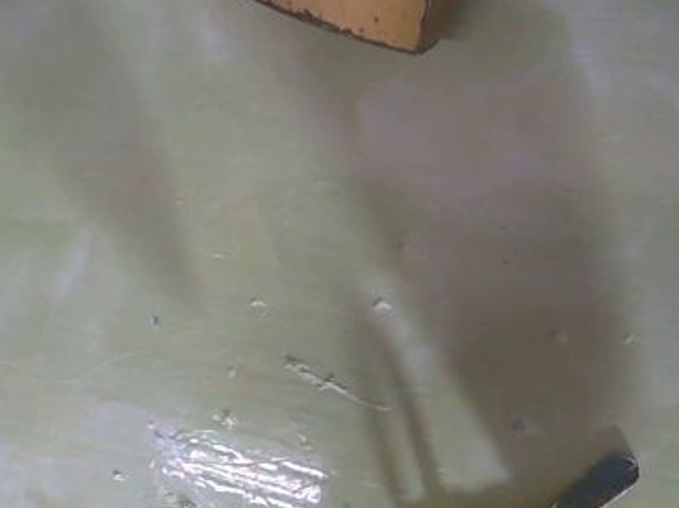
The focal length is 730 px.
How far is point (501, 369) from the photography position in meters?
0.096

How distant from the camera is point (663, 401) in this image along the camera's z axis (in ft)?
0.291

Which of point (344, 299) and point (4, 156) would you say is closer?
point (344, 299)

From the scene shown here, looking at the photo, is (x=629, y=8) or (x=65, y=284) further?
(x=65, y=284)

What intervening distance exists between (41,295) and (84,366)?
0.55 inches

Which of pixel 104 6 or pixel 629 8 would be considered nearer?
pixel 629 8

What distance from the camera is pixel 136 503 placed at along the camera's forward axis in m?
0.118

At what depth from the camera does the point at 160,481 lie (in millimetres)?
116

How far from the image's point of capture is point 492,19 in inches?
3.79

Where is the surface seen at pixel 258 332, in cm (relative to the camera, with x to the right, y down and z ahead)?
(-1.2, 1.2, 11.0)

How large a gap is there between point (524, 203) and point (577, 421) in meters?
0.030

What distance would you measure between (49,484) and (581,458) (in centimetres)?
8.7

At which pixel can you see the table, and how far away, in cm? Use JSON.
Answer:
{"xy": [45, 295], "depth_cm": 12.4}

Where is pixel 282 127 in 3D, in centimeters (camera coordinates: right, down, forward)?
(-0.8, -1.8, 10.8)

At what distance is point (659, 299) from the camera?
0.291ft

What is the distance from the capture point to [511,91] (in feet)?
0.313

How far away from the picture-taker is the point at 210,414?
0.370 feet

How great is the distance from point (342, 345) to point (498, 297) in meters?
0.024
